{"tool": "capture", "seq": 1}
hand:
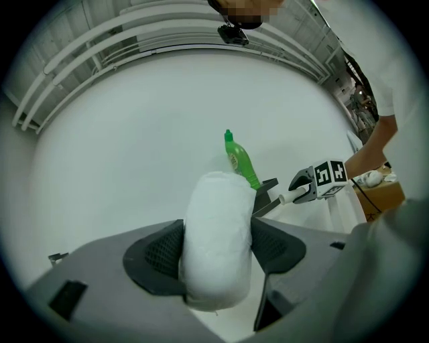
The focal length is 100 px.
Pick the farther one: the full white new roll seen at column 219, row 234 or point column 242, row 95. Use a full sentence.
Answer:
As for the full white new roll seen at column 219, row 234 and point column 242, row 95, the farther away is point column 242, row 95.
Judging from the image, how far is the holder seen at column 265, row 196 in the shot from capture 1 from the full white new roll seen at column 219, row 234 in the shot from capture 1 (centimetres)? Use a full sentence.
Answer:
From the holder seen at column 265, row 196 in the shot from capture 1 to the full white new roll seen at column 219, row 234 in the shot from capture 1 it is 37.6 cm.
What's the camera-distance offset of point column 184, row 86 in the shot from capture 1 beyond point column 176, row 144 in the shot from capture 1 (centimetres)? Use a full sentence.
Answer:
The front-to-back separation from point column 176, row 144 in the shot from capture 1 back to point column 184, row 86 in the shot from capture 1 is 10.0 cm.
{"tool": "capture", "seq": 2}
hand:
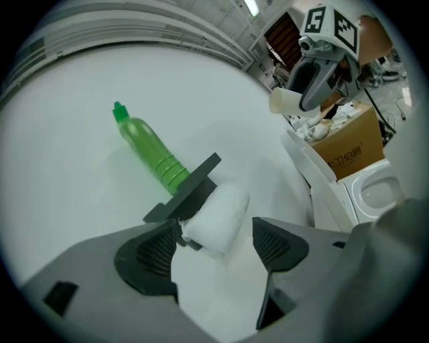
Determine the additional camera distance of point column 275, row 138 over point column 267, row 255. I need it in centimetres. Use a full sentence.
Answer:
With point column 267, row 255 set to zero depth, point column 275, row 138 sits at 54.2 cm.
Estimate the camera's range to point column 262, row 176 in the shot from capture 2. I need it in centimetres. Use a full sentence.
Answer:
Along the camera's viewing axis, point column 262, row 176 in the shot from capture 2 is 40.3 cm out.
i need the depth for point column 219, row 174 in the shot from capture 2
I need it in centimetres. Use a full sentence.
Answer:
The image puts point column 219, row 174 in the shot from capture 2 at a depth of 29.7 cm.
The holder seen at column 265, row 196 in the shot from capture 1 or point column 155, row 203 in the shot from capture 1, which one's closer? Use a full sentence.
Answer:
Checking point column 155, row 203 in the shot from capture 1 against the holder seen at column 265, row 196 in the shot from capture 1, the one with less depth is point column 155, row 203 in the shot from capture 1.
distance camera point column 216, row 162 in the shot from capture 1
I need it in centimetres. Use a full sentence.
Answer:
Measured from the camera, point column 216, row 162 in the shot from capture 1 is 38.5 cm away.
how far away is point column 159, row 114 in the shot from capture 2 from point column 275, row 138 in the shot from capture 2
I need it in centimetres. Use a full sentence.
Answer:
The 3D distance between point column 275, row 138 in the shot from capture 2 and point column 159, row 114 in the shot from capture 2 comes to 67.0 cm.
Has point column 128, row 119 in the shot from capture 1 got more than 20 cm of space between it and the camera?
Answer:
yes
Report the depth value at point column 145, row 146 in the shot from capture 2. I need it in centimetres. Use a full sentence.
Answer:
The image puts point column 145, row 146 in the shot from capture 2 at a depth of 13.1 cm.
